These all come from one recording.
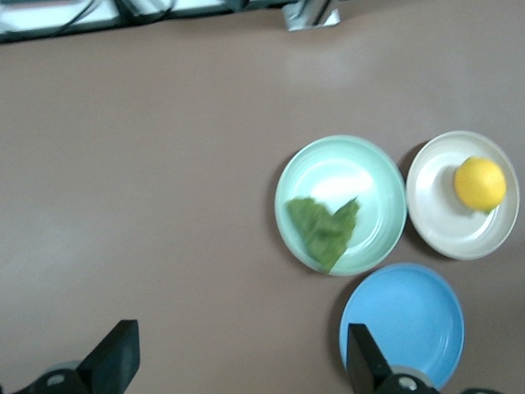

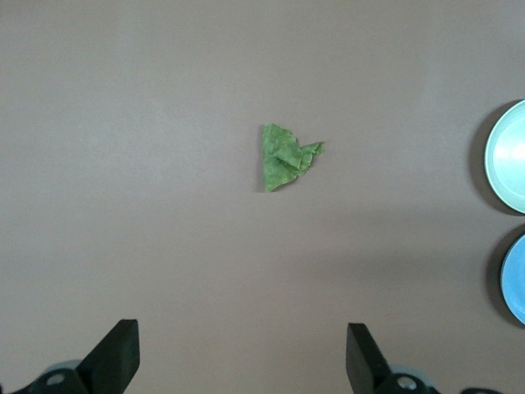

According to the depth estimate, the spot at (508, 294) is 589 mm from the camera.
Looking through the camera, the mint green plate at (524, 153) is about 588 mm away.
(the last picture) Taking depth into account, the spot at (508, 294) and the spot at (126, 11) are 807 mm apart.
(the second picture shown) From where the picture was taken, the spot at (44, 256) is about 622 mm away.
